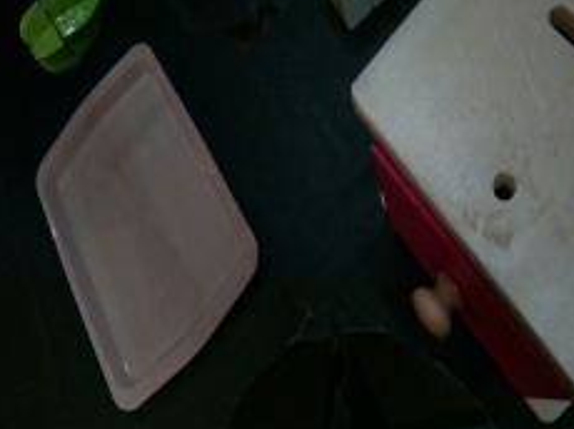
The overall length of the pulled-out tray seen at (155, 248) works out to 0.250 m.
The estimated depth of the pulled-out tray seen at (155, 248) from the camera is 0.347 m.
